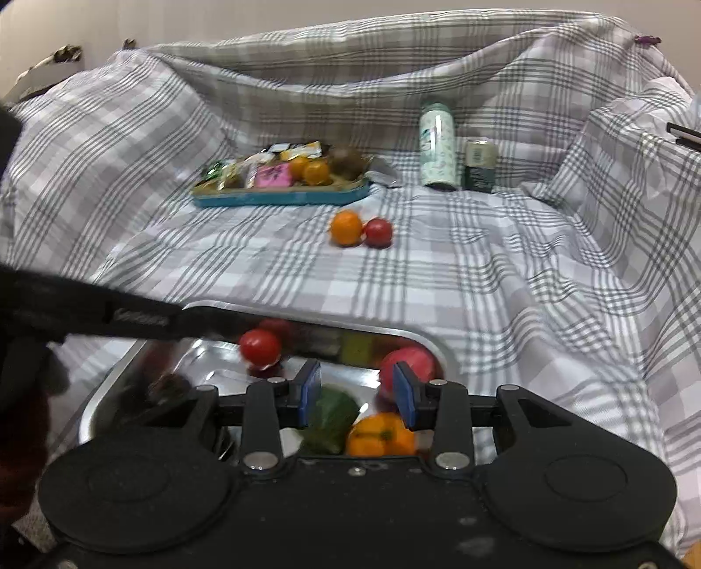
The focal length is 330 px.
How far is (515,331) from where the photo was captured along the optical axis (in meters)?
0.239

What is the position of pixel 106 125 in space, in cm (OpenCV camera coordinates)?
(-45.1, -29.4, 39.8)

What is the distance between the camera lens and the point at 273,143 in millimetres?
644

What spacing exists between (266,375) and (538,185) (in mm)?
552

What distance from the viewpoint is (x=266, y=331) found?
262 mm

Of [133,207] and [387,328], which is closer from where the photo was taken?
[387,328]

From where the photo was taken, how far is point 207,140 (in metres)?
0.588

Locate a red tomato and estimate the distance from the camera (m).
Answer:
[260,345], 0.248 m

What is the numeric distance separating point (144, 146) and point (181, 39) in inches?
13.20

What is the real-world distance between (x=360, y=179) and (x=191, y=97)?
0.450m

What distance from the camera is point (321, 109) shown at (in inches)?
23.09

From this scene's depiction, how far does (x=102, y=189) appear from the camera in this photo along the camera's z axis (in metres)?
0.392

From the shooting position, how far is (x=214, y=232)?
1.381ft

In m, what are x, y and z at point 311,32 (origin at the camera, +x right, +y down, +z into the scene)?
(-0.092, -0.495, 0.480)

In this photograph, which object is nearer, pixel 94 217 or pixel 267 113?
pixel 94 217

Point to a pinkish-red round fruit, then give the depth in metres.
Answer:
[418,356], 0.229 metres

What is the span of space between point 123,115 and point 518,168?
2.455ft

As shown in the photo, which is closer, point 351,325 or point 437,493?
point 437,493

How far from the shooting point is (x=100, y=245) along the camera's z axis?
1.311 feet
